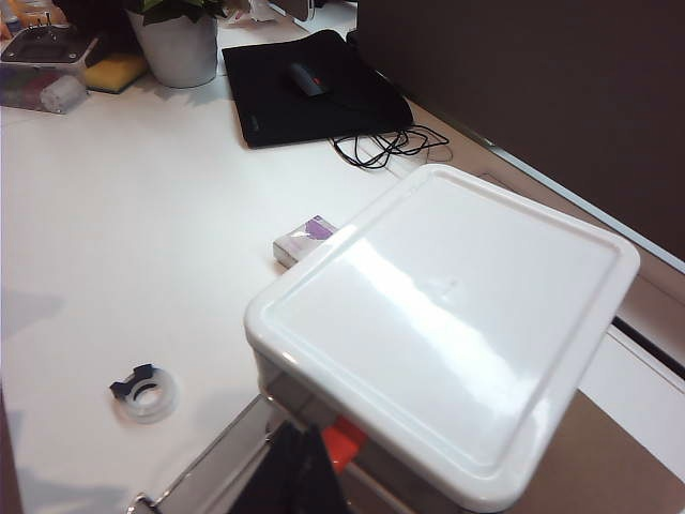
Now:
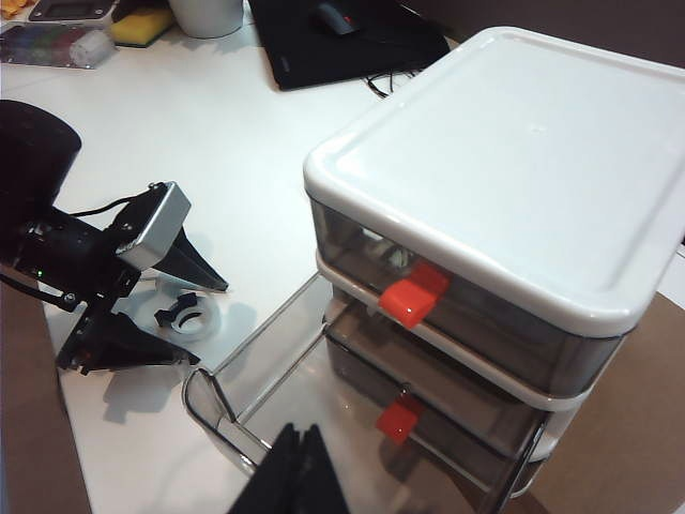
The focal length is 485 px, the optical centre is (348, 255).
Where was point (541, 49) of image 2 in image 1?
[468, 192]
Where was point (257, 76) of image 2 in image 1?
[226, 130]
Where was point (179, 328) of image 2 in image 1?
[133, 401]
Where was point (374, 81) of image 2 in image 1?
[339, 144]
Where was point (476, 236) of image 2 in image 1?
[389, 402]
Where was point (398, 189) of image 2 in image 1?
[326, 345]
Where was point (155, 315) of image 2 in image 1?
[111, 387]
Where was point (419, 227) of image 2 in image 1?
[340, 390]
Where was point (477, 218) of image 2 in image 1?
[392, 383]
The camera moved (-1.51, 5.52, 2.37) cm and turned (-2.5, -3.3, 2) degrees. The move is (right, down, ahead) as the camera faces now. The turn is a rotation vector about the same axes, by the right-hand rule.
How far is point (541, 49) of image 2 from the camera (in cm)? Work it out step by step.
Match in image 1: (468, 192)
Lens distortion: small
With the camera's turn undone = (468, 192) rotated by (2.5, 3.3, -2) degrees = (496, 164)
Shift in y = 164 - 49 = 115 px
Pixels from centre = 164 - 255 = -91 px
Depth = (focal length · move down - pixels from centre · move ahead) / shift = (485 · 5.52 - (-91) · 2.37) / 115 = (2677.2 - (-215.67)) / 115 = 2892.87 / 115 = 25.2 cm
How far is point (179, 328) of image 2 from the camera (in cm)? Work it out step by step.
Match in image 1: (133, 401)
Lens distortion: small
With the camera's turn undone = (133, 401) rotated by (2.5, 3.3, -2) degrees = (173, 382)
Shift in y = 382 - 328 = 54 px
Pixels from centre = 382 - 255 = 127 px
Depth = (focal length · move down - pixels from centre · move ahead) / shift = (485 · 5.52 - 127 · 2.37) / 54 = (2677.2 - 300.99) / 54 = 2376.21 / 54 = 44.0 cm
